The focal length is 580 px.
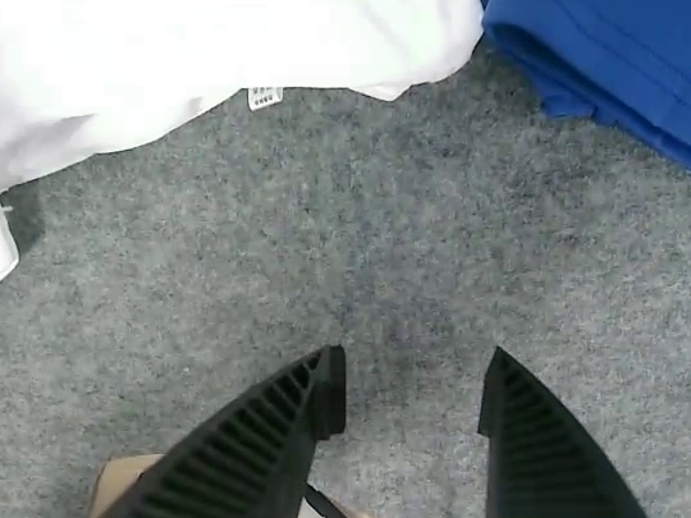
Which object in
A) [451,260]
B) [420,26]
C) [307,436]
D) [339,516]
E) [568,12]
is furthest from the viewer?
[339,516]

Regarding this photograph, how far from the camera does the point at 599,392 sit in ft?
0.797

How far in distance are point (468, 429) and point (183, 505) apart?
187mm

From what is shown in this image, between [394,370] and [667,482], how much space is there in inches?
5.48

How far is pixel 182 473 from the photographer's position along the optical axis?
0.298 feet

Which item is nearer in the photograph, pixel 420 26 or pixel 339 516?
pixel 420 26

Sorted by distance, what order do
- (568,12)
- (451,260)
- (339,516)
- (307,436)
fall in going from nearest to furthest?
(307,436) → (568,12) → (451,260) → (339,516)

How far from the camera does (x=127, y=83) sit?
210mm

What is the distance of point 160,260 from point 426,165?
4.36 inches

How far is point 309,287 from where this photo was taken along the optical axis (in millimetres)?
234

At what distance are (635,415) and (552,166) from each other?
0.390 ft

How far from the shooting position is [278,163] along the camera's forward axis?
0.716 ft

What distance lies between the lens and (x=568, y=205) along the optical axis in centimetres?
21.8

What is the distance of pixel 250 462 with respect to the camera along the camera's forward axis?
96mm

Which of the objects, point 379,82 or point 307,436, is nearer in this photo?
point 307,436

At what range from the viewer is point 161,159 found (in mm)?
221

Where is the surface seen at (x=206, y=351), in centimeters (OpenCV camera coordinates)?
(-5.8, 3.9, 24.6)

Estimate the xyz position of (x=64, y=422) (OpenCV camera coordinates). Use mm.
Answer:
(-123, 72, 261)

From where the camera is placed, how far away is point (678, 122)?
18.8 cm

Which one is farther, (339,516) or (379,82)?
(339,516)

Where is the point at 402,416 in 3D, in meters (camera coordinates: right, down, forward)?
(0.025, 0.069, 0.251)

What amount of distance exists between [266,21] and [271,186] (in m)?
0.057

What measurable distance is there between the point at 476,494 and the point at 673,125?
17.7cm
